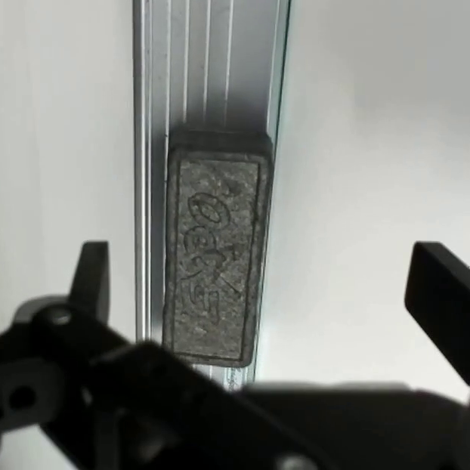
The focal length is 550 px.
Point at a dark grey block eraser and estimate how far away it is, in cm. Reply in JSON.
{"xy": [221, 161], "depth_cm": 25.5}
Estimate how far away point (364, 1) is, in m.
0.240
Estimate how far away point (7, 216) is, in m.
0.631
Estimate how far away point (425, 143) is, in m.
0.236
